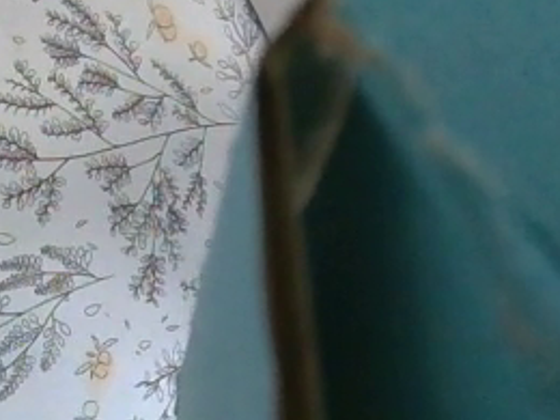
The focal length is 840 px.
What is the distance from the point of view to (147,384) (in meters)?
0.27

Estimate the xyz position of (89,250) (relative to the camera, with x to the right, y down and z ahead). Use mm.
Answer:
(-60, 13, 261)

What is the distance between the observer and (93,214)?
0.872 ft

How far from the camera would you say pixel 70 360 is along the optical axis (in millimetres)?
246

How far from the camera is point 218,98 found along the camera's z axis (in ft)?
1.07

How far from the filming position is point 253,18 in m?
0.35

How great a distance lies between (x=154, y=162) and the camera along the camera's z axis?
29.2cm

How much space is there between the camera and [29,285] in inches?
9.47

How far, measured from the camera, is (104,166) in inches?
10.77

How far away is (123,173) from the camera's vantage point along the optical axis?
280 mm
